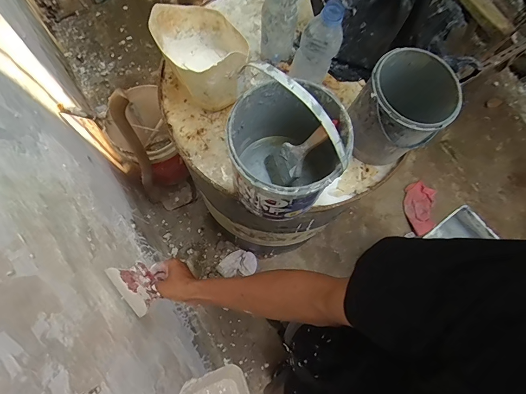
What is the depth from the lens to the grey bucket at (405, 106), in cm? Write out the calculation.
Edge pixels: (394, 48), (394, 162)
Physical size across the view ≈ 20.9 cm
Size in pixels = 162 − 48 = 114 px
Focal length ≈ 320 px
Distance = focal length × physical size / size in pixels = 320 × 20.9 / 114 = 58.7 cm
